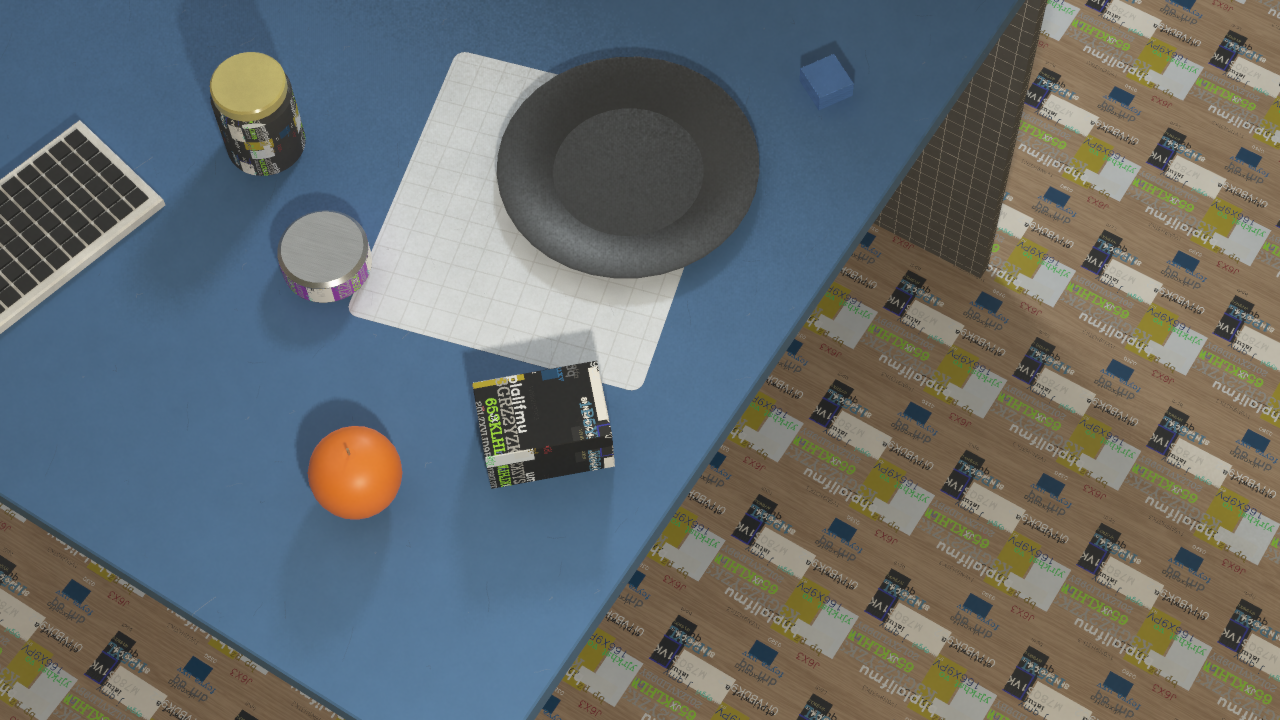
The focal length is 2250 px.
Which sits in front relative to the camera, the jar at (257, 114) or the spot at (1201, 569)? jar at (257, 114)
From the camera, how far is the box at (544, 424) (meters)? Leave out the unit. 1.97
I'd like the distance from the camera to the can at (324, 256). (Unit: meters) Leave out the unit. 2.09
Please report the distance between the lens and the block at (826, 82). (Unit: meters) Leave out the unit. 2.18
